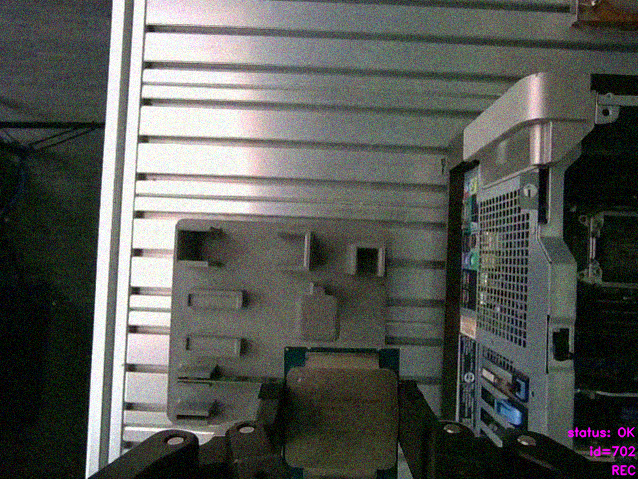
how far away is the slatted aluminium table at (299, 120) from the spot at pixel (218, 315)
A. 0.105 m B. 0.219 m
B.
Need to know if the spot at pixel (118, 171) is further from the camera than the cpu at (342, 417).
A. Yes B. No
A.
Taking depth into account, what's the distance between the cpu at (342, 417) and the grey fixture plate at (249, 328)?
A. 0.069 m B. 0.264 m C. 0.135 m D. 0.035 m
B.
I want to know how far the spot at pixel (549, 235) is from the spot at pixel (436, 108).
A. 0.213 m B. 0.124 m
A.
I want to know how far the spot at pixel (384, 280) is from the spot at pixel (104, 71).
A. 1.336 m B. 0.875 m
A.
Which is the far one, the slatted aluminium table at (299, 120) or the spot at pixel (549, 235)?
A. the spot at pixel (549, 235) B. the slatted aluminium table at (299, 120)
B.
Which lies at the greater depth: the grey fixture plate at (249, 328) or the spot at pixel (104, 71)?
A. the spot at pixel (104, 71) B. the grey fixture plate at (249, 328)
A.
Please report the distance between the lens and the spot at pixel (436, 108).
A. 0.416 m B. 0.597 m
A.
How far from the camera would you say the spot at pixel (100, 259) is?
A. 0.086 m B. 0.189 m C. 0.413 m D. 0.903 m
C.
